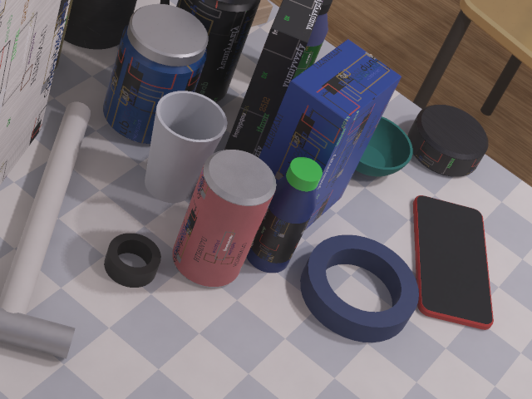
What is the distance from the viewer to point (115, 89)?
3.856ft

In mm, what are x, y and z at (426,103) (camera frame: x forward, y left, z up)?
(2398, -320, 192)

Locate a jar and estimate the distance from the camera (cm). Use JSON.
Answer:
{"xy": [153, 66], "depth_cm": 113.1}

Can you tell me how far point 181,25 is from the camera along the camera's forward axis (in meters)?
1.157

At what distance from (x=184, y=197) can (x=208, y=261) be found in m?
0.111

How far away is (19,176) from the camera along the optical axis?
1128 mm

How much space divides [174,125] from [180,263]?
0.468ft

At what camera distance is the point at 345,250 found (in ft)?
3.795

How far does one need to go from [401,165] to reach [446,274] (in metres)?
0.131

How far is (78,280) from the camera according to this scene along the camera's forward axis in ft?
3.493

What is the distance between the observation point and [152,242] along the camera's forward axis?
3.593ft

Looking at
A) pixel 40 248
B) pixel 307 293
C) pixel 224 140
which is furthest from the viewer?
pixel 224 140

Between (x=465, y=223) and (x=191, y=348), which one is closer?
(x=191, y=348)

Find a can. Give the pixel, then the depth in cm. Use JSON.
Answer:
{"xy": [448, 140], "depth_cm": 129.7}

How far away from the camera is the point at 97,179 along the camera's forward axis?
115.5 centimetres

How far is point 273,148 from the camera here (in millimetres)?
1119

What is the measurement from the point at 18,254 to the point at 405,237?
1.324 feet

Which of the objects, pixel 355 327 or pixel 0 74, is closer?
pixel 0 74

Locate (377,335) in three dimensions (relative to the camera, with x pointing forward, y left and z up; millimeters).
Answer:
(1109, -103, -126)
